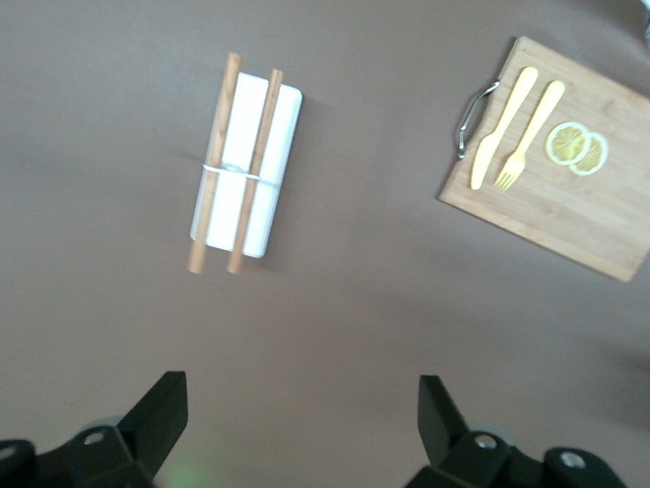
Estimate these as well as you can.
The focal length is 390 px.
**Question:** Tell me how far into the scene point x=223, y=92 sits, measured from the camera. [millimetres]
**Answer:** 411 mm.

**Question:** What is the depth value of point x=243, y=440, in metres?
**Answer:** 0.651 m.

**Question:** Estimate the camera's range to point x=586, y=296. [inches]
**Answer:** 24.5 in.

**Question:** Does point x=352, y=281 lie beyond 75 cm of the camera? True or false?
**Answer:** False.

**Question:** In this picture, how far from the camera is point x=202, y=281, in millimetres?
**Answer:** 588 mm.

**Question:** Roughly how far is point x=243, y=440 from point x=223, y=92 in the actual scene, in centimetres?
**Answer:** 54.1 cm.

